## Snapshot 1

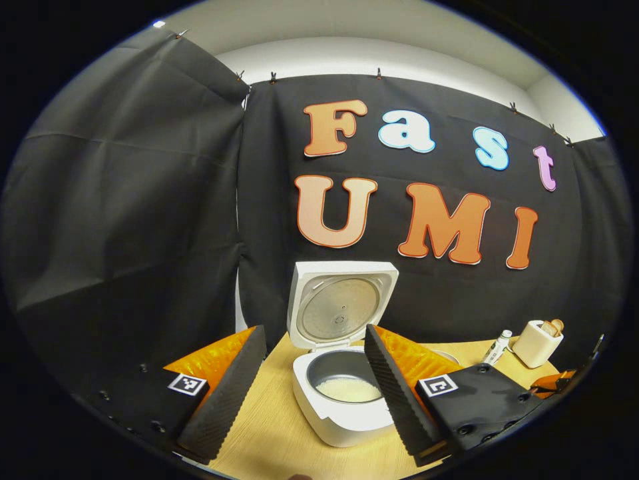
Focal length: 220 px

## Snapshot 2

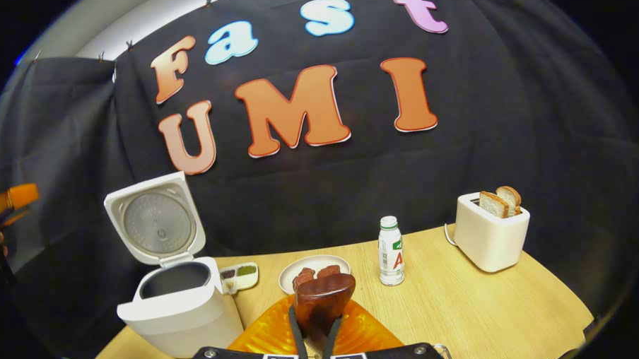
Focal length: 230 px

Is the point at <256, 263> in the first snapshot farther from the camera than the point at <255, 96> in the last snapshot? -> yes
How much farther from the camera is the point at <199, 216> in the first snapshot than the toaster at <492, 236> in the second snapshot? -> 30.0 cm
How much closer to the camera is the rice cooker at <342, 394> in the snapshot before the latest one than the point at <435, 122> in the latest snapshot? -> 26.6 cm
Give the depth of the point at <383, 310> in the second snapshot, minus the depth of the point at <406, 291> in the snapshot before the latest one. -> -37.5 cm
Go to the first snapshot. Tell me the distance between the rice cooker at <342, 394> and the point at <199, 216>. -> 78.3 cm
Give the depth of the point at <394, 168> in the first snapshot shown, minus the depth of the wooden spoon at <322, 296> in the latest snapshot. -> 64.6 cm
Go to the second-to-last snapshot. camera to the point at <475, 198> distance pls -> 65.6 cm
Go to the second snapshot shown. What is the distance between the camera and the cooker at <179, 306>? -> 25.2 cm
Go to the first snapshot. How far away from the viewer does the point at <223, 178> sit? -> 78.7 cm
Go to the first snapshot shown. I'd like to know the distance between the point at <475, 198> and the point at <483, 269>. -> 32.5 cm
